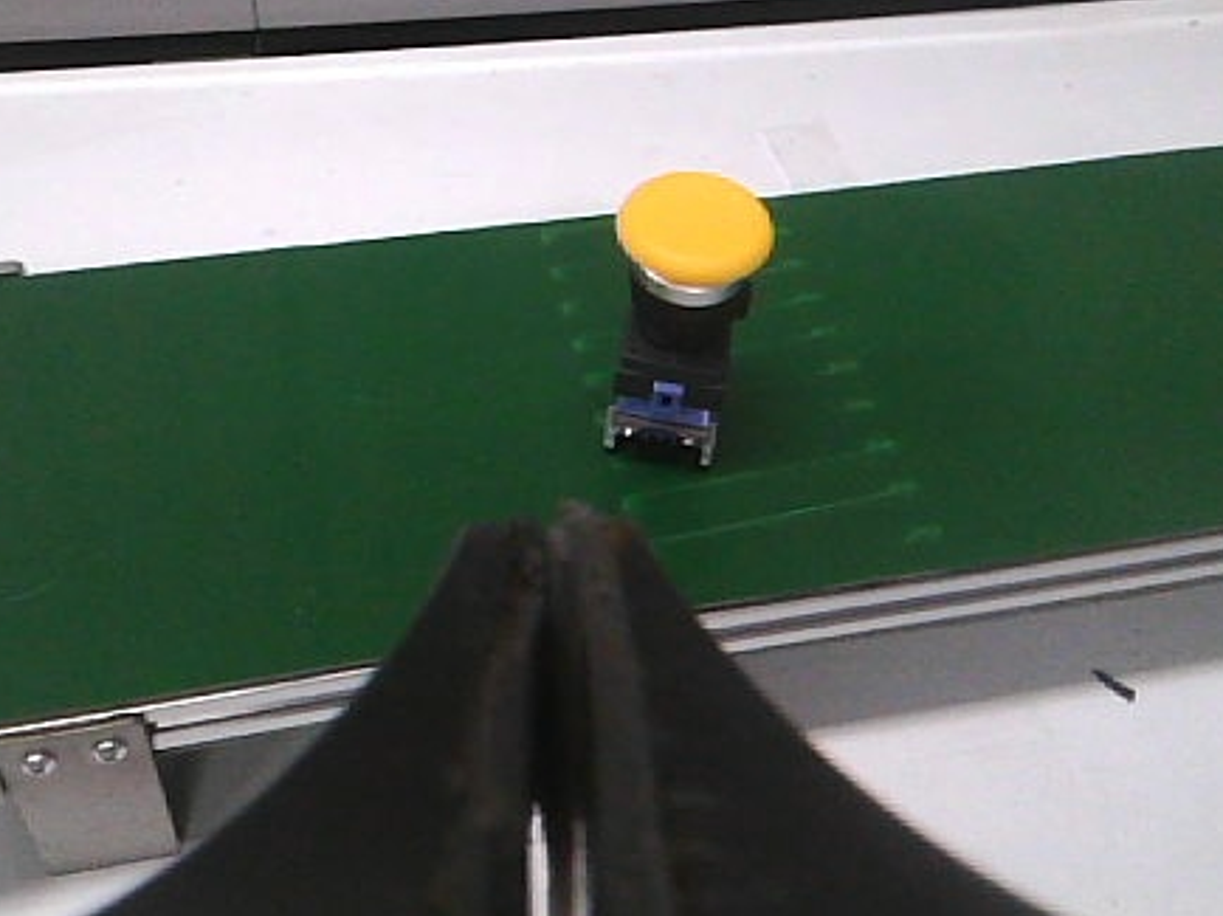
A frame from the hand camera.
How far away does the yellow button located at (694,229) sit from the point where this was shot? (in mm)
Around 342 millimeters.
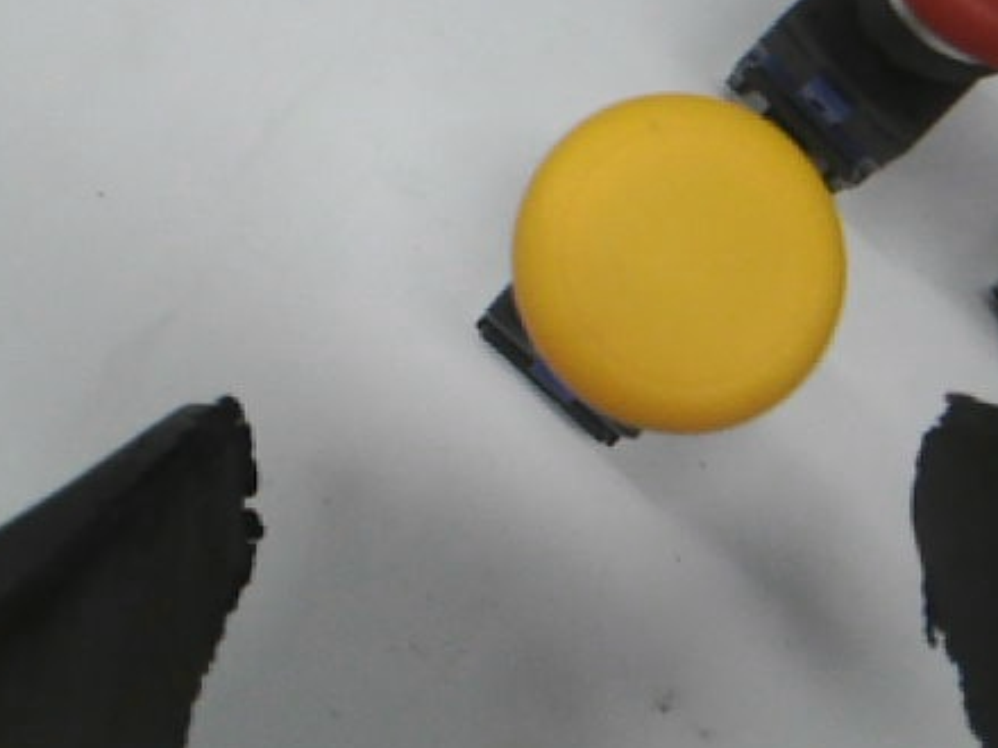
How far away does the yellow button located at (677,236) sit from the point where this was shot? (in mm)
Around 124 millimeters.
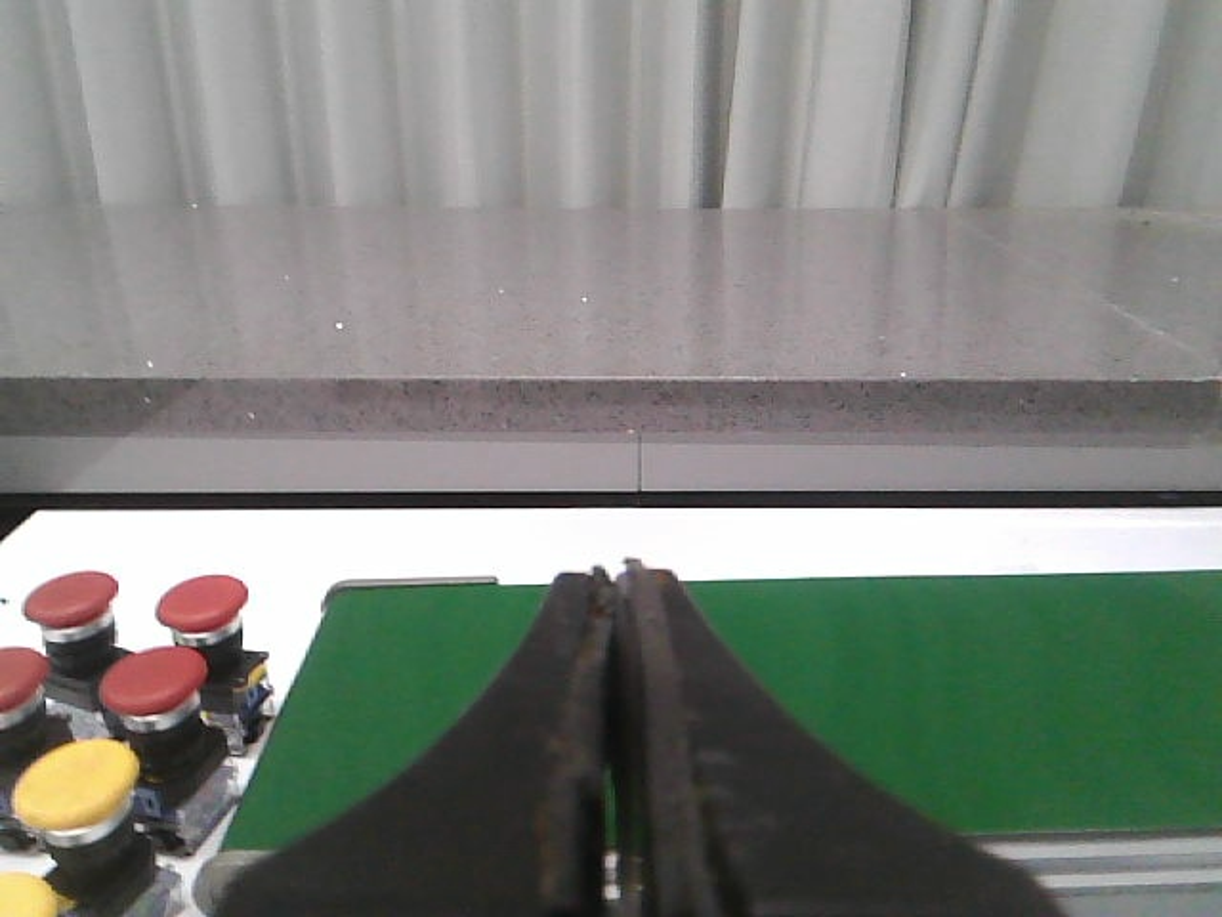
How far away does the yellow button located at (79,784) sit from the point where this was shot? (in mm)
Around 316 millimeters.
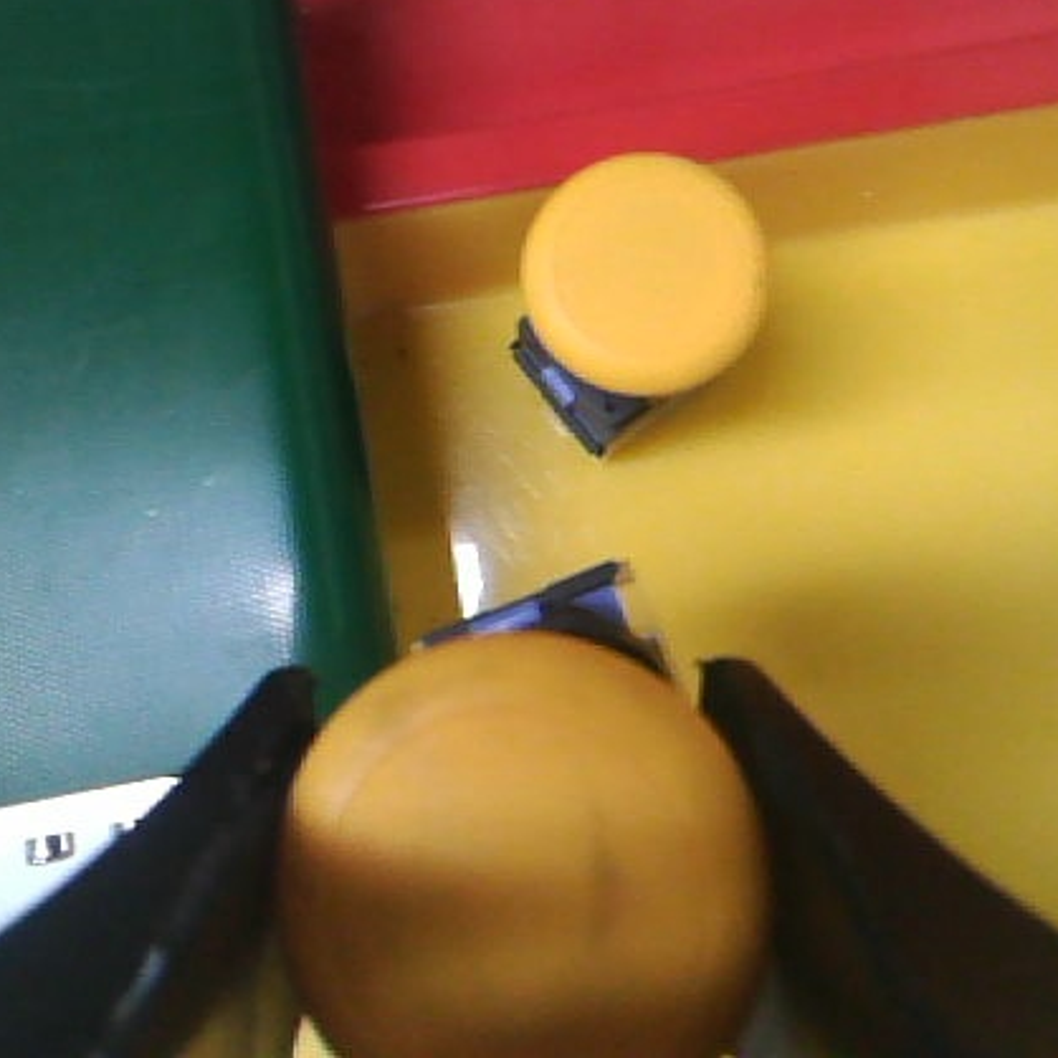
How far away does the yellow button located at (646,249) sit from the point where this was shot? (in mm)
Around 189 millimeters.
